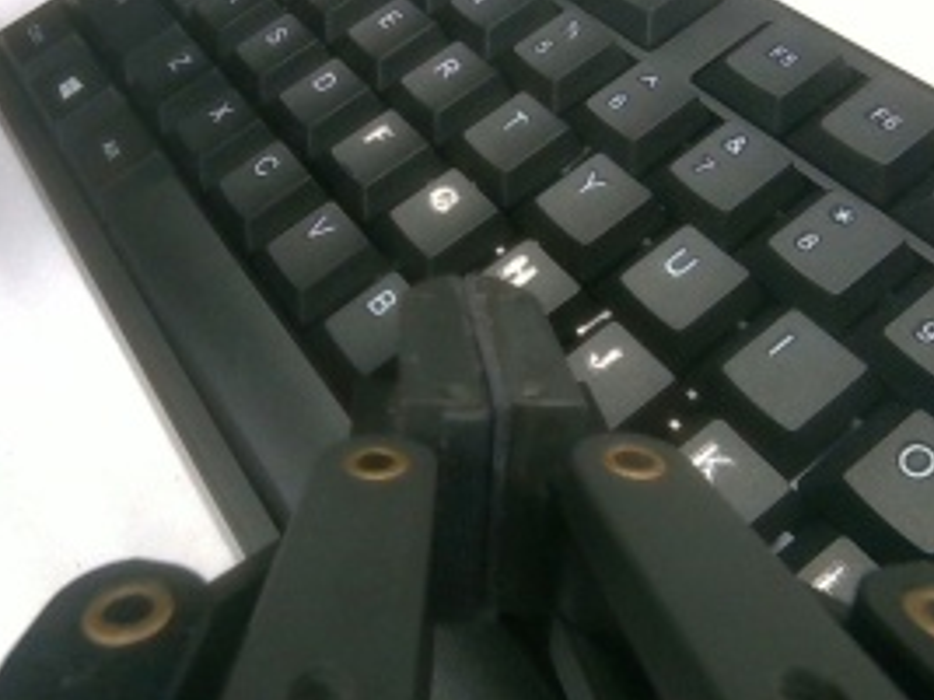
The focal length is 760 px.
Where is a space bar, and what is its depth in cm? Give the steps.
Pixel: (274, 407)
Opposite edges: (184, 360), (267, 308)
Size in pixels = √((267 − 184)² + (360 − 308)²) = 98 px
Actual size ≈ 1.6 cm
Depth = focal length × actual size ÷ size in pixels = 760 × 1.6 ÷ 98 = 12.4 cm
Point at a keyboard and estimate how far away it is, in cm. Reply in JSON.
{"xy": [404, 78], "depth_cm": 14.1}
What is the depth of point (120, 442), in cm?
13.7
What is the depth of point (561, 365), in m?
0.078
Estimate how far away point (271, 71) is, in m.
0.150
